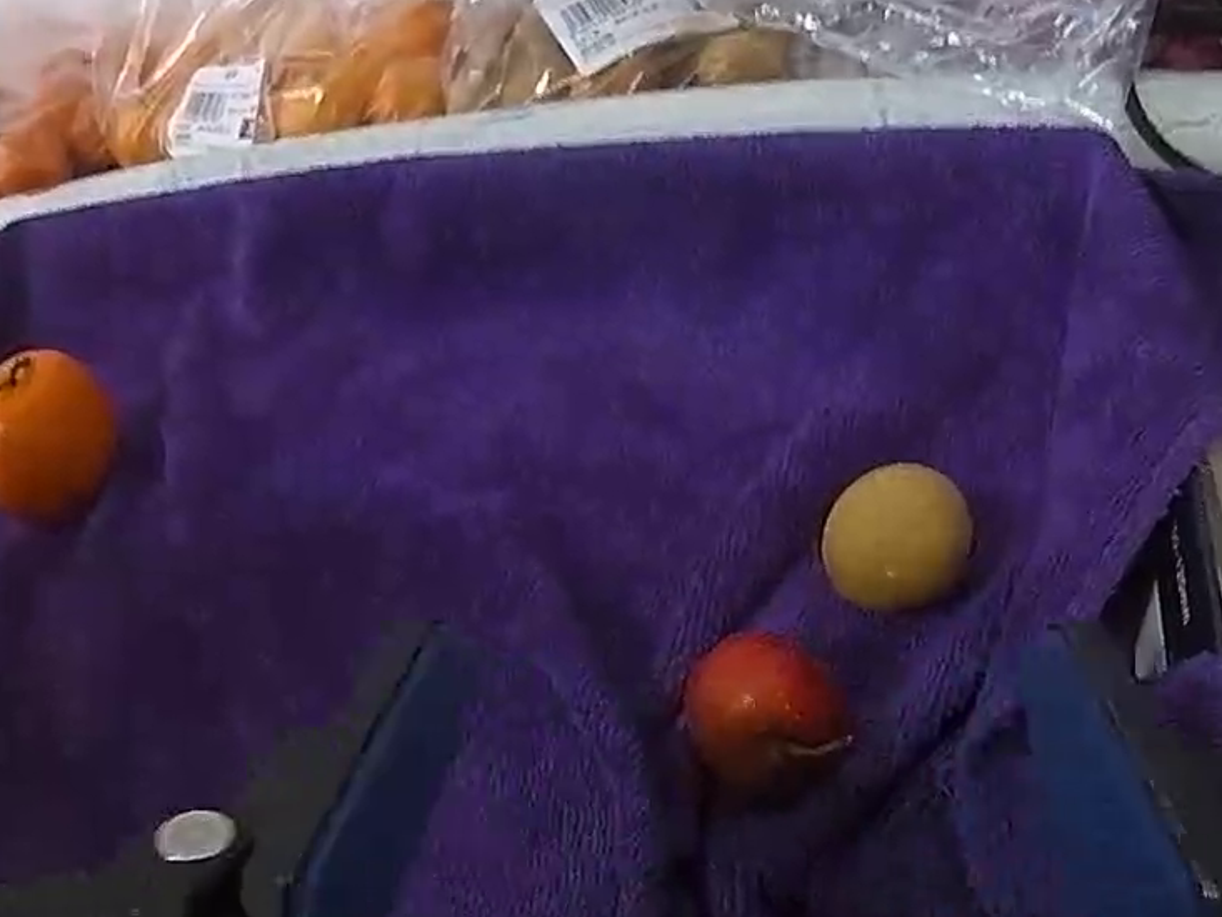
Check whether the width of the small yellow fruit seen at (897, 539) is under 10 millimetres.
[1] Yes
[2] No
[2] No
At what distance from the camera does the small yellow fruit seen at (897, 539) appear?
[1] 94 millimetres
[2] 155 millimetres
[2] 155 millimetres
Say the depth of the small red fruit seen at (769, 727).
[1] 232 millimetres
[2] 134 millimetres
[2] 134 millimetres
